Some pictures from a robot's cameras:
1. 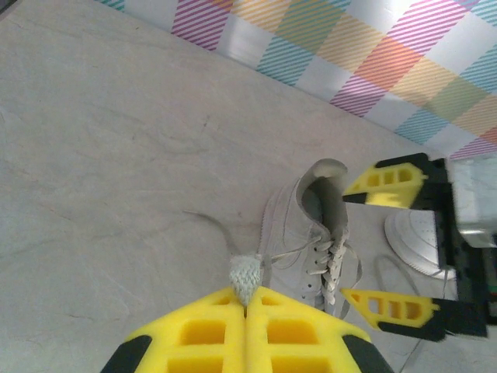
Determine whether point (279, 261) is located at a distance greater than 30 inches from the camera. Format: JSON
{"value": false}

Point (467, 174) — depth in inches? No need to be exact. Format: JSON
{"value_in": 6}

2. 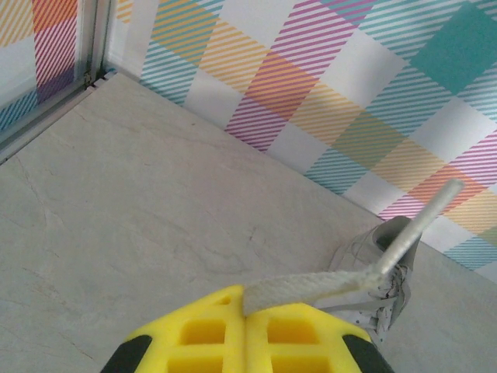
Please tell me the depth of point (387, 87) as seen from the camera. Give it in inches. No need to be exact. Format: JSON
{"value_in": 18}

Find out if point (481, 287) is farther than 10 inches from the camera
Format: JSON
{"value": true}

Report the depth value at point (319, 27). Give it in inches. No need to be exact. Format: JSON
{"value_in": 16}

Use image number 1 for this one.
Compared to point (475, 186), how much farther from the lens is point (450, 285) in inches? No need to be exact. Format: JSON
{"value_in": 15}

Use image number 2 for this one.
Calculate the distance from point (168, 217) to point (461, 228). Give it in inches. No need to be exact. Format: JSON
{"value_in": 22}

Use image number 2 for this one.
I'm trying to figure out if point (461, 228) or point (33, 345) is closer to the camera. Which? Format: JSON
{"value": "point (33, 345)"}

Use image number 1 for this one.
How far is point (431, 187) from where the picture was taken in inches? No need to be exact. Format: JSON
{"value_in": 9}

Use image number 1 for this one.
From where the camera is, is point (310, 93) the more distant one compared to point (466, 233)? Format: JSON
{"value": true}

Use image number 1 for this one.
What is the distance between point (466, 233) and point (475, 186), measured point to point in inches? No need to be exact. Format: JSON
{"value_in": 1}

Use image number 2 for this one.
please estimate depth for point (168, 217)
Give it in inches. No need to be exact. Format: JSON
{"value_in": 16}

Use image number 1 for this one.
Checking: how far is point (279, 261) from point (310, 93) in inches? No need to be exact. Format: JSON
{"value_in": 17}

